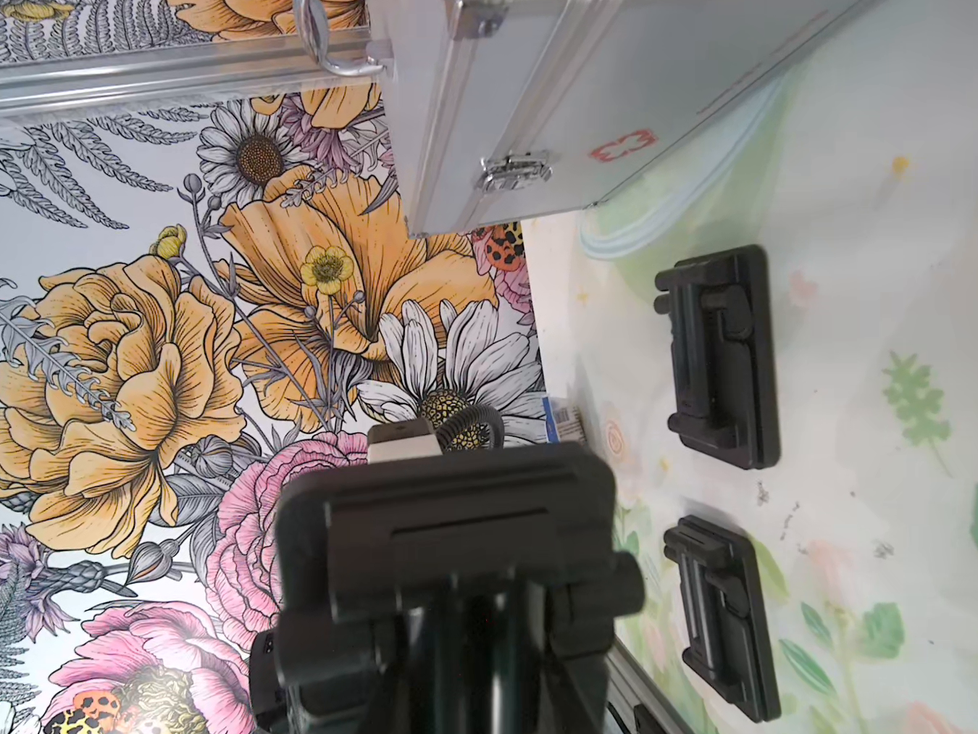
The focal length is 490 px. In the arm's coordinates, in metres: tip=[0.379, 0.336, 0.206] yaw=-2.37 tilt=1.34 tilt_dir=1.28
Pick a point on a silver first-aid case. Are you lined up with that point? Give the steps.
Silver first-aid case: pixel (561, 57)
Spot straight below the gripper: (476, 676)
Error right in the image: about -0.158 m (as if seen from straight overhead; perspective puts the point's pixel right of the landing spot)
Error up in the image: about 0.035 m
Image right, in the arm's axes = (cos(yaw), sin(yaw)) = (cos(-2.37), sin(-2.37)) = (-0.717, -0.697)
Image up, in the arm's axes = (-sin(yaw), cos(yaw)) = (0.697, -0.717)
Move = error right * image right + error up * image up = -0.158 * (-0.717, -0.697) + 0.035 * (0.697, -0.717) = (0.138, 0.085) m
Target = tip + move = (0.379, 0.336) + (0.138, 0.085) = (0.517, 0.421) m
Length of the move = sqrt(0.138^2 + 0.085^2) = 0.162 m
Lined up (within 0.02 m)? 0.162 >= 0.02, so no
